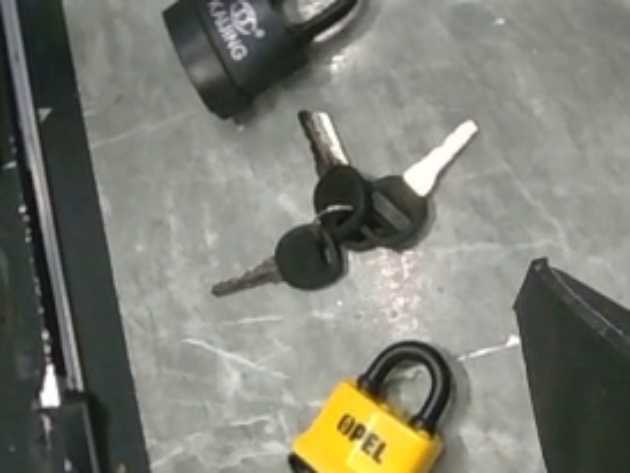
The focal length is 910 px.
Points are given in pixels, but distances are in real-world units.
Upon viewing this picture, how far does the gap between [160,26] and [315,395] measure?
191 millimetres

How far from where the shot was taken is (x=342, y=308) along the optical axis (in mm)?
381

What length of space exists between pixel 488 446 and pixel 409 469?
35 millimetres

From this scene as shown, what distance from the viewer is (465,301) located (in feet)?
1.187

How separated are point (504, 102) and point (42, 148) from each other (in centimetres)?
23.4

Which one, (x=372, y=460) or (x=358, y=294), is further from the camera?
(x=358, y=294)

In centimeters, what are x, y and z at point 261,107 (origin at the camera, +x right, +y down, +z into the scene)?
(-2.4, -5.8, 40.6)

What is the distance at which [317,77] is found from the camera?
398 mm

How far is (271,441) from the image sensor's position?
0.386 m

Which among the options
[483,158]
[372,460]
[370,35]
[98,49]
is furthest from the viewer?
[98,49]

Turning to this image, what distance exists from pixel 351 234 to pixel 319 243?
0.056ft

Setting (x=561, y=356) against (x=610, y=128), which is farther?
(x=610, y=128)

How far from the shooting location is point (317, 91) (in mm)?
397

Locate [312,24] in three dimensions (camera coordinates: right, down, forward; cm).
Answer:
(-0.1, -9.1, 38.5)

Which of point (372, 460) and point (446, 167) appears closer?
point (372, 460)

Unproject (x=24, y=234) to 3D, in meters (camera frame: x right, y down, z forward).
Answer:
(-0.144, -0.001, 0.447)

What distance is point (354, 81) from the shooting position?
0.391m

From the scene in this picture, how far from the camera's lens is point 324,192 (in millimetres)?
377

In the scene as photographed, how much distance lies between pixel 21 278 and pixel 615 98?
28.6 centimetres

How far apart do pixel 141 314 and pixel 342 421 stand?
0.118 meters

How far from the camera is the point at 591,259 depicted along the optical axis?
345 millimetres

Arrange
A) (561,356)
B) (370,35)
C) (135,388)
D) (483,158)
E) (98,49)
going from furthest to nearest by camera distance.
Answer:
1. (98,49)
2. (135,388)
3. (370,35)
4. (483,158)
5. (561,356)

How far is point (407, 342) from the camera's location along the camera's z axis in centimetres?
35.7
